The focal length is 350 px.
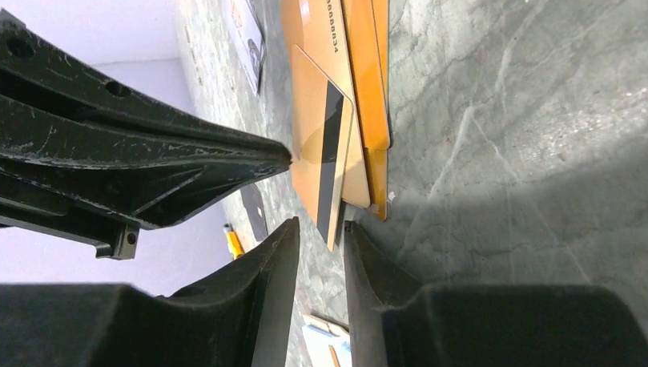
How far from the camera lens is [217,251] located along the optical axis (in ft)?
2.616

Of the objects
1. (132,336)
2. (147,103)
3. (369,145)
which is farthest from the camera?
(147,103)

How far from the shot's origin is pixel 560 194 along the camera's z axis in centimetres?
6.2

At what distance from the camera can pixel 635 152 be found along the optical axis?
0.163 feet

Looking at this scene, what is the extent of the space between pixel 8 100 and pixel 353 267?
0.429ft

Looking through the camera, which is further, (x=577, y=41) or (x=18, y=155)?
(x=18, y=155)

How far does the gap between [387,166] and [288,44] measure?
0.271 ft

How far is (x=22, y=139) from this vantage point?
12.2cm

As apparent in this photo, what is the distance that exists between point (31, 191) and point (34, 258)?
0.725 meters

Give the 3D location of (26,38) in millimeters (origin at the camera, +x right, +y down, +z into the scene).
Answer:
(-109, -53, 130)

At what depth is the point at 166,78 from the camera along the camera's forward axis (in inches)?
32.44

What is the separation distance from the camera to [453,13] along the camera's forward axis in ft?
0.241

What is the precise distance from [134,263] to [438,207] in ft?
2.601

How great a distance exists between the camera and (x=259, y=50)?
0.679 ft

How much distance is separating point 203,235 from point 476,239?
2.558 feet

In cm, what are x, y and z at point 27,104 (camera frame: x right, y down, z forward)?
(-11.2, -3.0, 13.4)

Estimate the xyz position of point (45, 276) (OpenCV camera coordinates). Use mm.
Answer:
(-544, 182, 689)

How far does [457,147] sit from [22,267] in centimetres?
87.2

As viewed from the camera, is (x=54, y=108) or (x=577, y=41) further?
(x=54, y=108)

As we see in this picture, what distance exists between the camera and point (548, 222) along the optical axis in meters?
0.066

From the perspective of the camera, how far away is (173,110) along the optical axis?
158 mm

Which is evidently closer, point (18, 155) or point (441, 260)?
point (441, 260)

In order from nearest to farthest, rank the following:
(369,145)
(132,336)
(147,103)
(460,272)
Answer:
(132,336)
(460,272)
(369,145)
(147,103)
